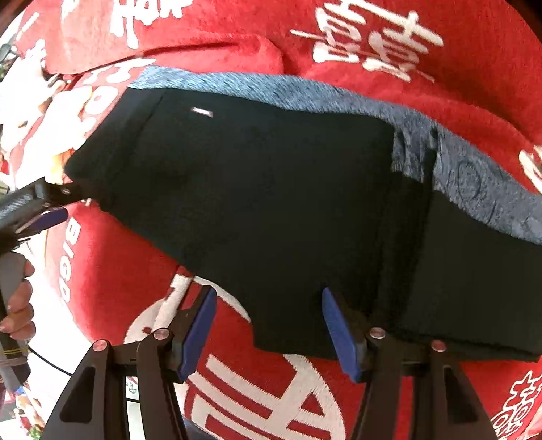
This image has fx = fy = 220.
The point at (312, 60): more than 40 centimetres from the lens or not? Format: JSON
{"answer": false}
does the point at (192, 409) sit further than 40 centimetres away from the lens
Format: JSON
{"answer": false}
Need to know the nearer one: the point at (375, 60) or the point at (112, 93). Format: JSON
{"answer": "point at (375, 60)"}
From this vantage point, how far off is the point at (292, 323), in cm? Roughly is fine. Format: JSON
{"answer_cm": 13}
